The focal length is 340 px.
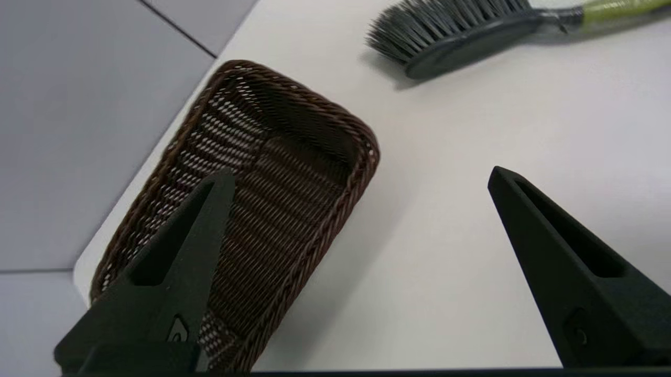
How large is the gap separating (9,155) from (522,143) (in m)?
0.546

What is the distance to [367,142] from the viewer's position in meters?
0.277

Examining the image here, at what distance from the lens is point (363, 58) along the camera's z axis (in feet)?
1.338

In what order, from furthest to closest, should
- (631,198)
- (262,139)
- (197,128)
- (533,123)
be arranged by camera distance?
1. (262,139)
2. (197,128)
3. (533,123)
4. (631,198)

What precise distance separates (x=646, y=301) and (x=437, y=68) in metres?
0.321

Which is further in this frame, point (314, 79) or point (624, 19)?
point (314, 79)

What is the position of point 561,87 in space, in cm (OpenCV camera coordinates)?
(20.7, -9.9, 31.5)

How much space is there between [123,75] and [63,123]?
88 mm

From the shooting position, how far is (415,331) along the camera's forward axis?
32.7 cm

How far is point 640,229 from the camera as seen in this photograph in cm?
27.2

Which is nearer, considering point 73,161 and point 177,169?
point 177,169

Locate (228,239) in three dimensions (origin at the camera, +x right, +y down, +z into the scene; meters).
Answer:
(-0.135, 0.055, 0.407)

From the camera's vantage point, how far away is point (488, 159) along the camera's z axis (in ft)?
1.080

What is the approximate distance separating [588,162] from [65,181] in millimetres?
594

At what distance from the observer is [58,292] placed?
0.497m

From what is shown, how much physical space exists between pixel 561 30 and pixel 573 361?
335mm

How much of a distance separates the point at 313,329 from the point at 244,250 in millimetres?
121

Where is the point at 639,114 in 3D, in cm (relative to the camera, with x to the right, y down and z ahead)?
(25.5, -6.7, 28.6)

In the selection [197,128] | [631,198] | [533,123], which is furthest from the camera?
[197,128]

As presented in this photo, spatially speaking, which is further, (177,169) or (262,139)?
(262,139)

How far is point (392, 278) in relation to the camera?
1.133ft

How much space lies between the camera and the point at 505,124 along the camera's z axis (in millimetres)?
329

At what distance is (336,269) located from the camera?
1.220ft
